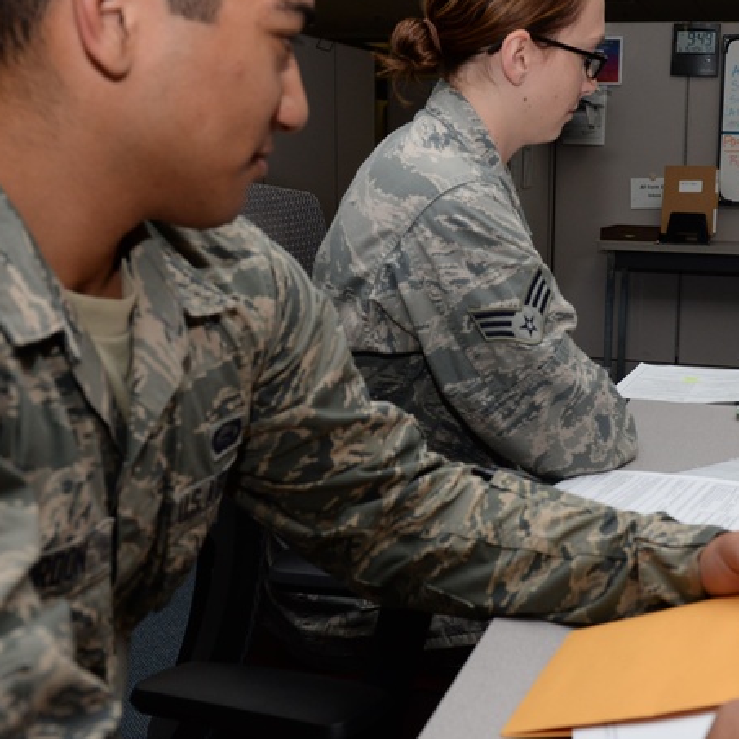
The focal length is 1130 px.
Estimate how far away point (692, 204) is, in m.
4.375
